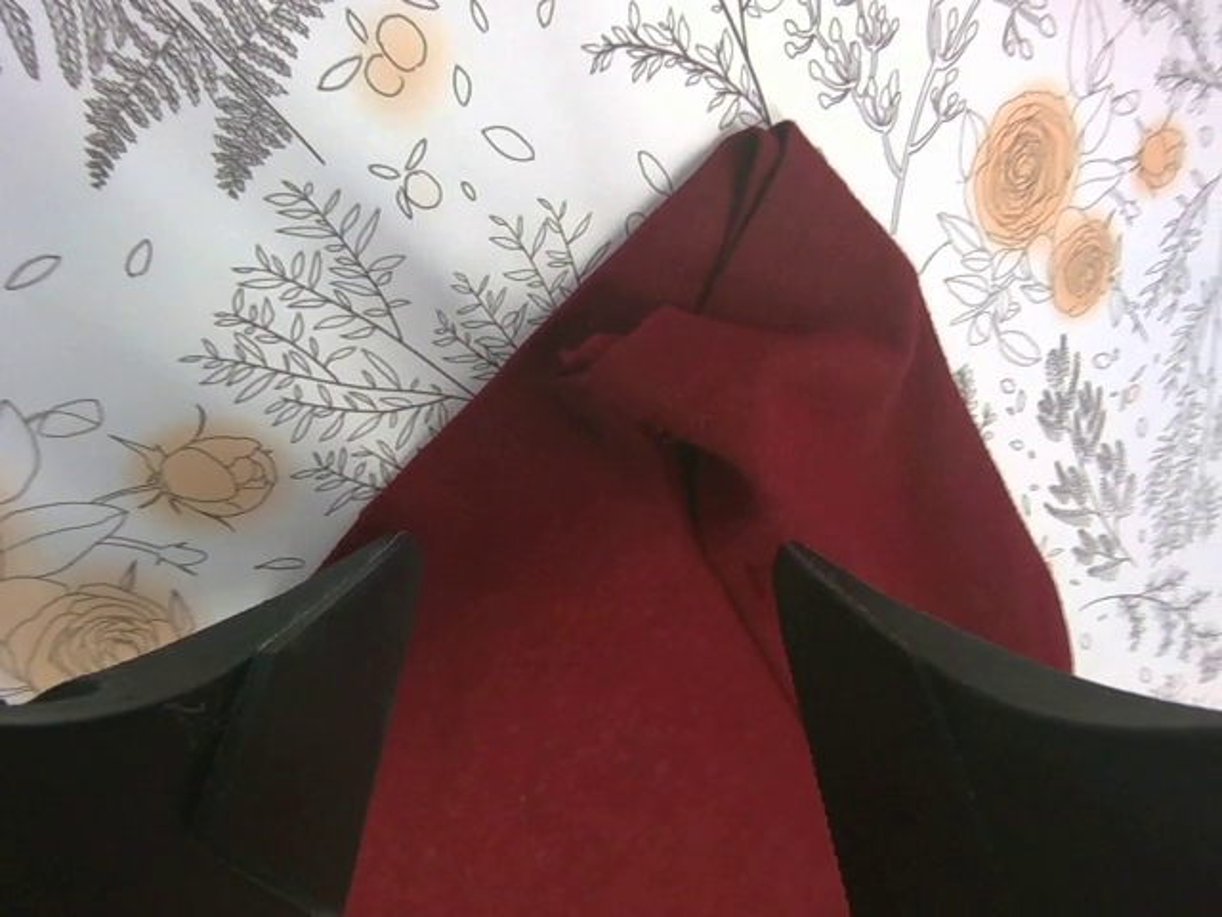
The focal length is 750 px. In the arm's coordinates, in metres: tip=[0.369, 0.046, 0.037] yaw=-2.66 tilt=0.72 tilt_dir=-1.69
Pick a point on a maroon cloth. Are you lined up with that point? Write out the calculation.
Maroon cloth: pixel (739, 392)
Where the gripper would land if lowered straight down: (549, 521)
Gap right in the image ≈ 0.039 m
Gap up in the image ≈ 0.029 m
Image right, in the arm's axes = (cos(yaw), sin(yaw)) = (cos(-2.66), sin(-2.66)) = (-0.886, -0.463)
Image up, in the arm's axes = (-sin(yaw), cos(yaw)) = (0.463, -0.886)
Move = gap right · image right + gap up · image up = 0.039 · (-0.886, -0.463) + 0.029 · (0.463, -0.886) = (-0.021, -0.044) m
Goal = tip + move = (0.369, 0.046) + (-0.021, -0.044) = (0.348, 0.002) m
Length of the move = √((-0.021)² + (-0.044)²) = 0.049 m
Lined up (within 0.02 m)? 0.049 ≥ 0.02, so no
